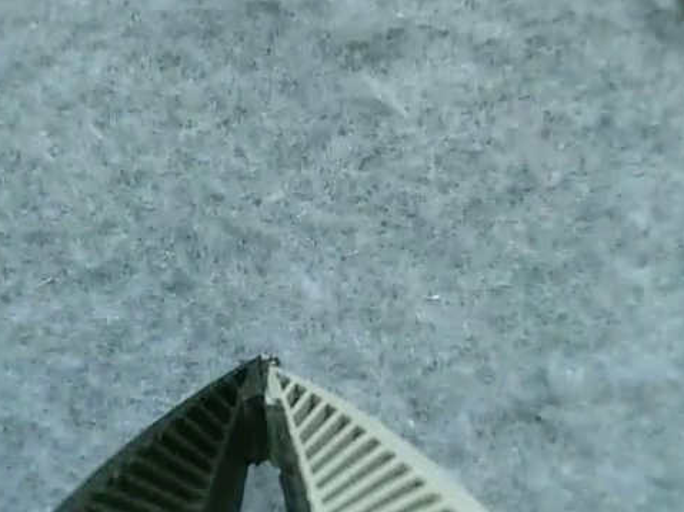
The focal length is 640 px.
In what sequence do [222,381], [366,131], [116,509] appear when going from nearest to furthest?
[116,509] → [222,381] → [366,131]

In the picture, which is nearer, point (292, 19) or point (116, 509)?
point (116, 509)

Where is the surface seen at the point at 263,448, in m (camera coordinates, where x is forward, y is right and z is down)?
(0.118, -0.015, 0.036)

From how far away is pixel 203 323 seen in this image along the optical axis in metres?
0.134

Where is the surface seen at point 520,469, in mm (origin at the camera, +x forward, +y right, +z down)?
(130, 36, 43)

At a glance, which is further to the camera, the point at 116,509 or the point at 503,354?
the point at 503,354

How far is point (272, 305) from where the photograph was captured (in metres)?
0.134

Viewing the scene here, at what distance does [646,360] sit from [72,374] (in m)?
0.117

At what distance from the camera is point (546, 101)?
0.138 m

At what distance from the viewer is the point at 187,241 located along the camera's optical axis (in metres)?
0.136

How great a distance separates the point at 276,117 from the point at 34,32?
57 millimetres

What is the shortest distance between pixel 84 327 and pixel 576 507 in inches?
4.19

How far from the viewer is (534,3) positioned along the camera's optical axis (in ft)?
0.460

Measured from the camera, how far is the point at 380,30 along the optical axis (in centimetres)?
14.0

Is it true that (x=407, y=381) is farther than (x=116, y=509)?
Yes

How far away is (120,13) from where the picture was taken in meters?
0.141

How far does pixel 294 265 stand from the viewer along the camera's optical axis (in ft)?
0.443

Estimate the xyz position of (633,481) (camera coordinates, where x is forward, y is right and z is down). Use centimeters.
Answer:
(13.0, 5.7, 4.4)

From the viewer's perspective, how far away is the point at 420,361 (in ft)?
0.435

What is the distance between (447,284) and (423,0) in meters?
0.060

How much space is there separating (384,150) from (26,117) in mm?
78

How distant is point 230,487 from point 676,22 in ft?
0.417

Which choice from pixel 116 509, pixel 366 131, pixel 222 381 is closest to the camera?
pixel 116 509
